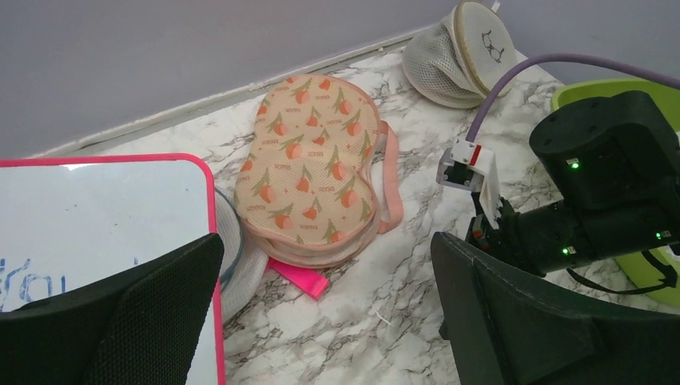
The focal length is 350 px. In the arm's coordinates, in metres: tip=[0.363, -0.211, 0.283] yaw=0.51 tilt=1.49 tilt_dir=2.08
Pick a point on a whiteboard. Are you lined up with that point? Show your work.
Whiteboard: pixel (95, 216)
Where the gripper would land if it went straight down: (312, 360)
Error right in the picture ≈ -0.180 m
Error up in the picture ≈ 0.076 m
Picture right, in the arm's axes = (cos(yaw), sin(yaw)) = (cos(0.51), sin(0.51)) = (0.873, 0.488)
Picture up, in the arm's axes = (-sin(yaw), cos(yaw)) = (-0.488, 0.873)
Move = error right * picture right + error up * picture up = -0.180 * (0.873, 0.488) + 0.076 * (-0.488, 0.873) = (-0.194, -0.021) m
New position = tip + move = (0.363, -0.211) + (-0.194, -0.021) = (0.169, -0.232) m
Distance to move = sqrt((-0.194)^2 + (-0.021)^2) = 0.195 m
Lined up (within 0.02 m)? 0.195 >= 0.02, so no
